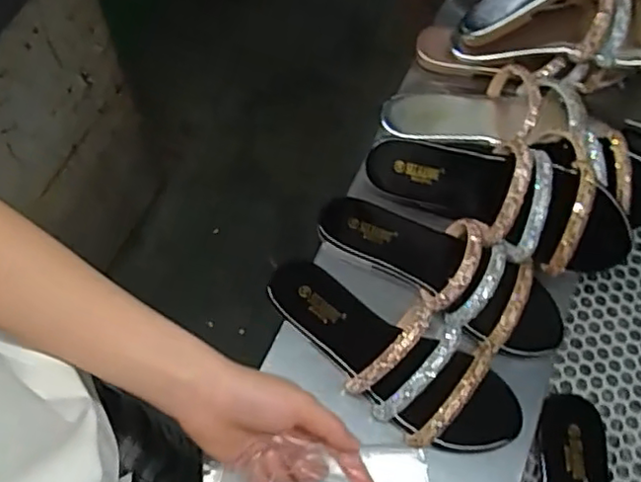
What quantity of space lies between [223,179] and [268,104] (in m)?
0.235

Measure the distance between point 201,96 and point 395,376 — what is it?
1.204 meters

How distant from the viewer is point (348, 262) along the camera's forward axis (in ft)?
2.006

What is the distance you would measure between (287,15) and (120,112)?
2.717ft

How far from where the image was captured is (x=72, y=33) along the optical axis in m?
0.995

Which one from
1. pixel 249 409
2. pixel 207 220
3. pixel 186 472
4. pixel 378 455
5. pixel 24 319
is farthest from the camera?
pixel 207 220

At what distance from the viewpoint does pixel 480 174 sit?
1.915ft

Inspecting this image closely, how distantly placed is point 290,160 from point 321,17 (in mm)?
553

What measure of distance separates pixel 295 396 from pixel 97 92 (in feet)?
2.874

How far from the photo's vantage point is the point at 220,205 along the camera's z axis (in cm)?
150.0

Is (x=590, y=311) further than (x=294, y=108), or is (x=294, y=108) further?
(x=294, y=108)

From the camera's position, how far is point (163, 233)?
4.825 feet

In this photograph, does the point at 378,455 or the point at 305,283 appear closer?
the point at 378,455

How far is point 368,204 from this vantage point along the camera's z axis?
0.624m

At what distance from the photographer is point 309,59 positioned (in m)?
1.800

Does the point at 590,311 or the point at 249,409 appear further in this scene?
the point at 590,311

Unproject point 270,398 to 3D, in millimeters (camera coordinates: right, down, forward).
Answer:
(-32, 102, 405)

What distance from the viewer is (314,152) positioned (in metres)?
1.544

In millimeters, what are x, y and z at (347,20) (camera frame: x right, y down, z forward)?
(79, -641, 1813)

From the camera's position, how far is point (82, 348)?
382mm

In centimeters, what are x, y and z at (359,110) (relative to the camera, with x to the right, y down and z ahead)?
(9.8, -32.9, 157.1)

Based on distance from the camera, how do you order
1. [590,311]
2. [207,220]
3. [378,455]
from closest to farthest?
[378,455] → [590,311] → [207,220]

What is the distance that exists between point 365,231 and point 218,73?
1.123 meters
